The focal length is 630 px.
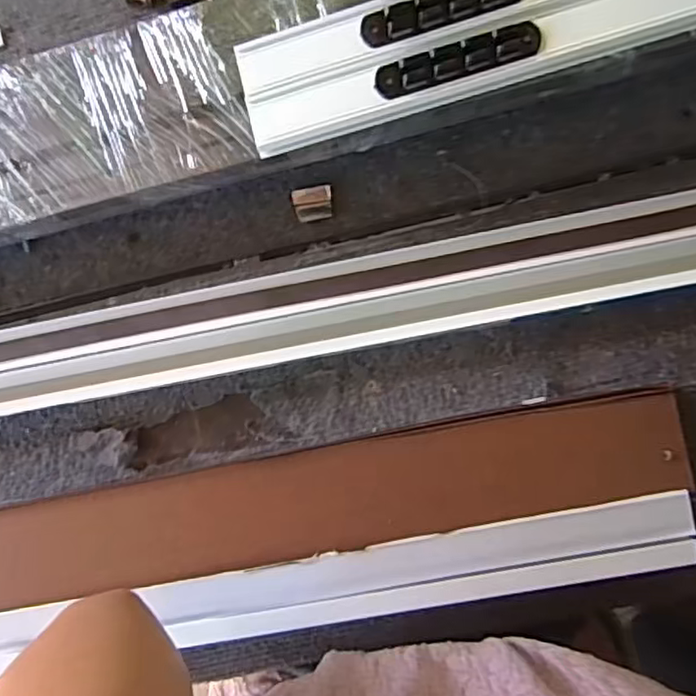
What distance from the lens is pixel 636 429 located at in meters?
0.380

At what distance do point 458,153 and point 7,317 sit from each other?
0.306 metres

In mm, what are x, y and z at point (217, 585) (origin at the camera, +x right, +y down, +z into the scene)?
(-80, 143, 356)

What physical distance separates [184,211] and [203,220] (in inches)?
0.53

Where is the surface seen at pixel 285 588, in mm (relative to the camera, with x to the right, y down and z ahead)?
(-39, 146, 362)

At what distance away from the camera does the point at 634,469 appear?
0.378 m

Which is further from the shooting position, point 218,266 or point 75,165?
point 218,266

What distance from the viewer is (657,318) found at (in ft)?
1.302

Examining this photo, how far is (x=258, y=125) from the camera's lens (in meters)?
0.342

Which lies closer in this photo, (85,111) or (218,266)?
(85,111)

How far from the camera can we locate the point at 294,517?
1.204 ft

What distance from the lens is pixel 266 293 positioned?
0.389 m

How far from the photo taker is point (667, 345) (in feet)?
1.311

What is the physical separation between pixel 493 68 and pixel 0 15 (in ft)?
1.070

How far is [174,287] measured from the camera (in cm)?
39.9

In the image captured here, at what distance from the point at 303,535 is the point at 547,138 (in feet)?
0.918

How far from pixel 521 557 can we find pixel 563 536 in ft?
0.090

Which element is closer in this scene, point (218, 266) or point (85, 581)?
point (85, 581)

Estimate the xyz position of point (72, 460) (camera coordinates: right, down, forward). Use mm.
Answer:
(-182, 75, 386)

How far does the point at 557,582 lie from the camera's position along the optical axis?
0.379 meters

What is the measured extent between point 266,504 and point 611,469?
0.663ft
